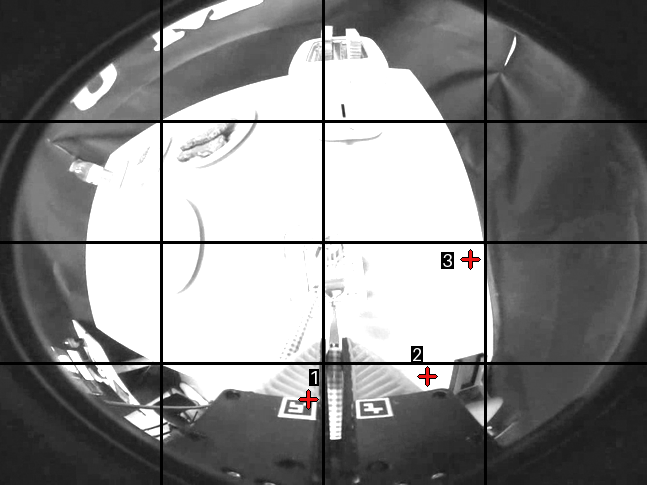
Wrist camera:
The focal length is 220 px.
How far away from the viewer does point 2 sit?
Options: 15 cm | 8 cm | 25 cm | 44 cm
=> 25 cm
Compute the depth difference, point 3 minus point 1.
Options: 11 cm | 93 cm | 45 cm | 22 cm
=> 22 cm
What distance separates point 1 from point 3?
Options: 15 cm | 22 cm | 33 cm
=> 33 cm
